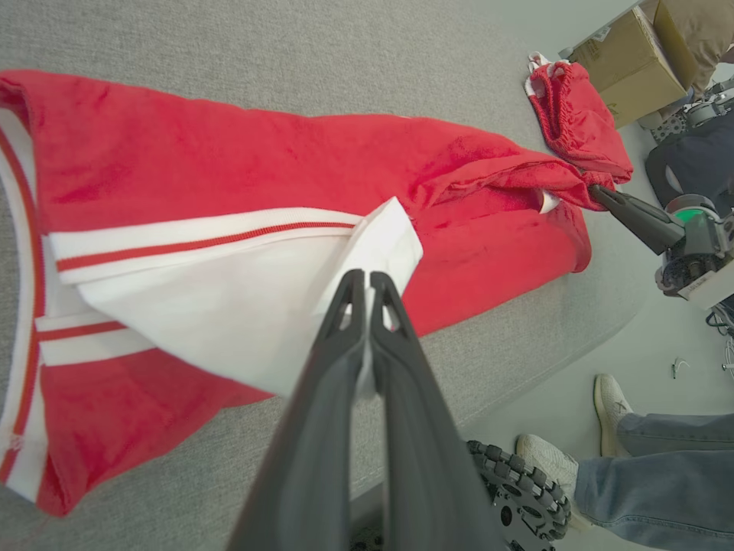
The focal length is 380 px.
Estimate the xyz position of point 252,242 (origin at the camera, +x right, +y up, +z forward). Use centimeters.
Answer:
(-4.8, 1.3, 15.5)

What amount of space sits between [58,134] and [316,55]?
15.1cm

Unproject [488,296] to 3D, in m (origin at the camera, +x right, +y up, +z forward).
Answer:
(0.082, -0.014, 0.257)

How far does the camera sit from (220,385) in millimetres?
154

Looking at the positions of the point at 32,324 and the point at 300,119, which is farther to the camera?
the point at 300,119

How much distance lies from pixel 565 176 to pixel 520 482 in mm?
330

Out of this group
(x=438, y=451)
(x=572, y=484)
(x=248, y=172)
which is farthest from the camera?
(x=572, y=484)

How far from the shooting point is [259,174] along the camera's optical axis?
0.171 metres

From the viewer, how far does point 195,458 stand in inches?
5.94

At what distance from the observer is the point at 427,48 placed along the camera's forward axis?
0.958 ft

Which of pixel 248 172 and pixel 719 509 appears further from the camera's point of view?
pixel 719 509

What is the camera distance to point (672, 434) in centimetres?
58.7

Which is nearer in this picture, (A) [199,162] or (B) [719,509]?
(A) [199,162]

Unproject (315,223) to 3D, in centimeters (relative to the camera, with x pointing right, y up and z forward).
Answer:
(-2.5, 2.4, 17.7)

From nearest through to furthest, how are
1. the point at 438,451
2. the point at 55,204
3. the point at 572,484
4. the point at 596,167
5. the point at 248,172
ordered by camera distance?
the point at 438,451 < the point at 55,204 < the point at 248,172 < the point at 596,167 < the point at 572,484

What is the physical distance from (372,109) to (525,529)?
1.588ft

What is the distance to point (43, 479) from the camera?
0.114m

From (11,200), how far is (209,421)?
0.110m

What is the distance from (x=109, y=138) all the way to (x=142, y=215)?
0.098ft

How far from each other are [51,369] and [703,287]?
0.352 m

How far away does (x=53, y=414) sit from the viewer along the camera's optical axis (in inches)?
4.59

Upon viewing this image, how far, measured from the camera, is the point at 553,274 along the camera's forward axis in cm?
31.1

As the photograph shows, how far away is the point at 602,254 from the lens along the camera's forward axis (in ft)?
1.390
